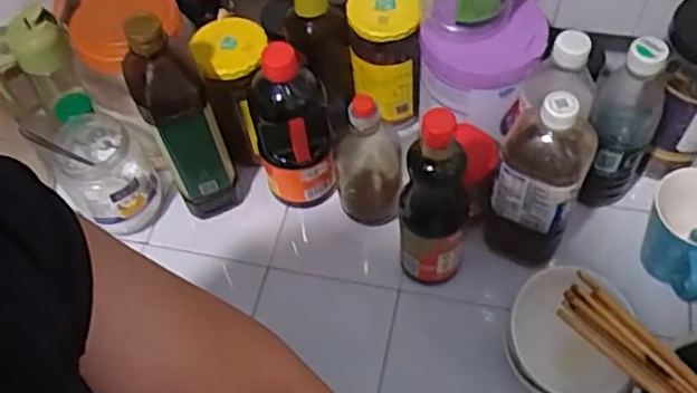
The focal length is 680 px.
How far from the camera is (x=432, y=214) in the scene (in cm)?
63.7

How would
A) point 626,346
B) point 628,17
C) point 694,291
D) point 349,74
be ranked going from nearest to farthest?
1. point 626,346
2. point 694,291
3. point 628,17
4. point 349,74

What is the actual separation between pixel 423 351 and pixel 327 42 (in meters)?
0.357

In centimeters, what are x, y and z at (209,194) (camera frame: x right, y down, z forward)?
(-15.7, -0.2, 76.9)

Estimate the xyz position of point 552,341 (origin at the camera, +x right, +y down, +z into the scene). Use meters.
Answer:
(0.193, 0.137, 0.645)

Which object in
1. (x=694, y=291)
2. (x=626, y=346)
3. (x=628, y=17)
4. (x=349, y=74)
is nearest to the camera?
(x=626, y=346)

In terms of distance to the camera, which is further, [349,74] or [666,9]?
[349,74]

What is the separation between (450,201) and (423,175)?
1.47 inches

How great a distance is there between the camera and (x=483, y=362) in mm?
713

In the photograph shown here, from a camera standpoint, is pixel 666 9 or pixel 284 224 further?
pixel 284 224

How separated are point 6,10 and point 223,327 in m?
0.800

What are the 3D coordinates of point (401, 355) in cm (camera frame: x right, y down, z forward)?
(5.8, 17.3, 73.8)

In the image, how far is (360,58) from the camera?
2.541 ft

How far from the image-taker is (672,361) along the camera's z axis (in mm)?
587

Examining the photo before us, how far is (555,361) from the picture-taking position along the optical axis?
0.648 meters

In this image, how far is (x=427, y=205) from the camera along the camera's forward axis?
632 millimetres

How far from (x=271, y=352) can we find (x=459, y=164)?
0.944 feet

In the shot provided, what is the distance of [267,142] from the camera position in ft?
2.366

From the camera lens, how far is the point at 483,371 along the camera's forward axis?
71.1 cm

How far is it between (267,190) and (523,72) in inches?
12.70

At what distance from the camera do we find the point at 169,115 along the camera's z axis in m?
0.657

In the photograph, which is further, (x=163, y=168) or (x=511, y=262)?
(x=163, y=168)

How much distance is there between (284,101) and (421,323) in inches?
11.02
